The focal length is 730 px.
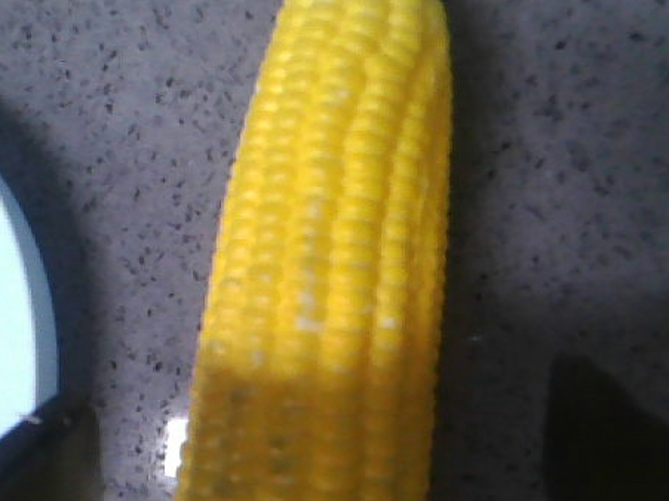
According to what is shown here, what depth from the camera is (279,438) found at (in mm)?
125

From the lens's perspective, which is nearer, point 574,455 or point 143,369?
point 574,455

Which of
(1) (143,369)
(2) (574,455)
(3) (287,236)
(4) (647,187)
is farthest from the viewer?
(1) (143,369)

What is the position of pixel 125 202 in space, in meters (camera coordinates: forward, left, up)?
(0.195, 0.056, 0.013)

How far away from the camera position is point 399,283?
133mm

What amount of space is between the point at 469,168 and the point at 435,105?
0.031m

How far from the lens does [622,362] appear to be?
0.158 meters

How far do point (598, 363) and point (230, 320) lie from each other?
3.16 inches

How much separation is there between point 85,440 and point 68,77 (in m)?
0.129

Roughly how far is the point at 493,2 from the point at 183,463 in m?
0.124

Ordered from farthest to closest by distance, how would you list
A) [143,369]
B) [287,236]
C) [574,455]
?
1. [143,369]
2. [287,236]
3. [574,455]

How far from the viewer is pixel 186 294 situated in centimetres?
18.7

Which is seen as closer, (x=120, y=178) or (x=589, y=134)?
(x=589, y=134)

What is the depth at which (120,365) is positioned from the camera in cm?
19.0

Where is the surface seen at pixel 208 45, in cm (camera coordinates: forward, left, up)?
(19.3, 3.4, 5.5)

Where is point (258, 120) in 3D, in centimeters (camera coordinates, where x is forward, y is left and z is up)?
(14.2, 1.5, 2.5)

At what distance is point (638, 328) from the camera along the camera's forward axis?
15.8cm

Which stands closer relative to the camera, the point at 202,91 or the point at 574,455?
the point at 574,455

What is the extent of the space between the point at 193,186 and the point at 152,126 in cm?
2.1

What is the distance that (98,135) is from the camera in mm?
200

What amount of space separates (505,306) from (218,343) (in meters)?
0.067

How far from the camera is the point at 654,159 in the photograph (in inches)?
6.31

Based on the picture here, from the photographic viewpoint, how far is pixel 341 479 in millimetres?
124
